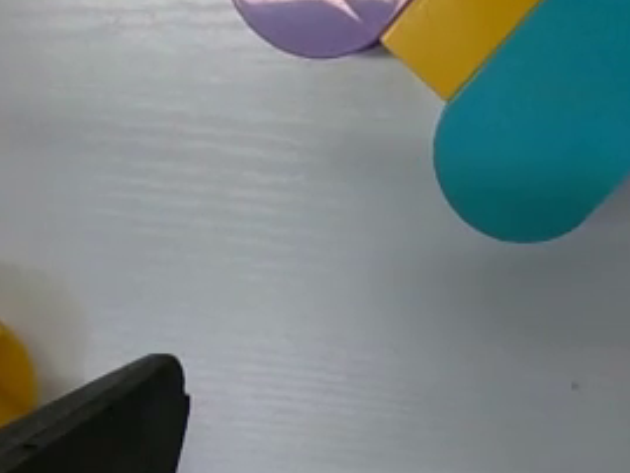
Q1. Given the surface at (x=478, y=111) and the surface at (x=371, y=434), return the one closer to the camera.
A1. the surface at (x=478, y=111)

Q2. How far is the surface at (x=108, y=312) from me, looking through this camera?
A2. 24.8 centimeters

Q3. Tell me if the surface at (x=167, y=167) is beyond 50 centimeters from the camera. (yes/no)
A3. no

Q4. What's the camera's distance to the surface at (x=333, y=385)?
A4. 24.2 centimeters

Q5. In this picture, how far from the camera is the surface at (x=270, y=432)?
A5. 24.8 centimeters

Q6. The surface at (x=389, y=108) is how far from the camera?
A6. 22.2 centimeters

